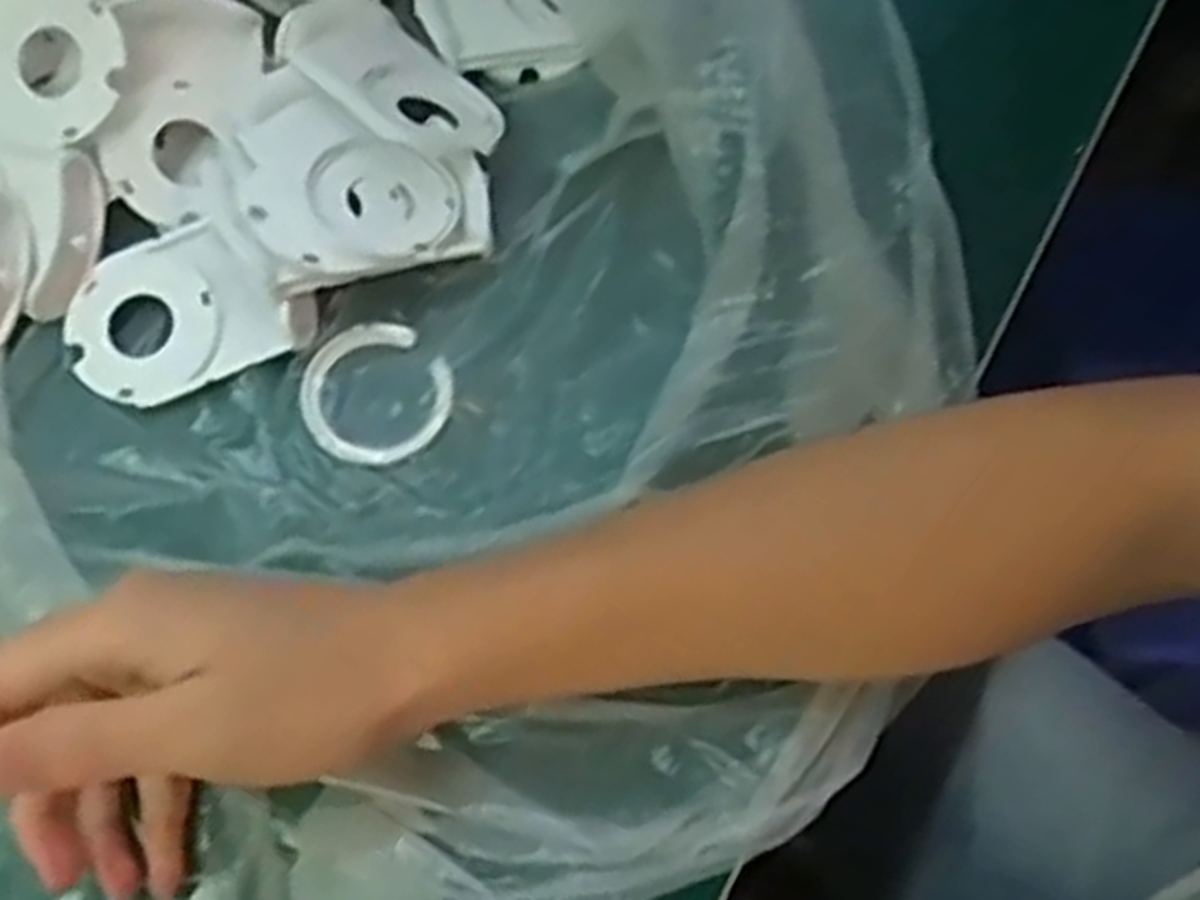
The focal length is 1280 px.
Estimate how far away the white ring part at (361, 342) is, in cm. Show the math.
Opposite edges: (298, 394), (453, 394)
Physical span ≈ 5.2 cm
Apparent span = 453 − 298 = 155 px
Depth = focal length × physical span ÷ apparent span = 1280 × 5.2 ÷ 155 = 42.9 cm
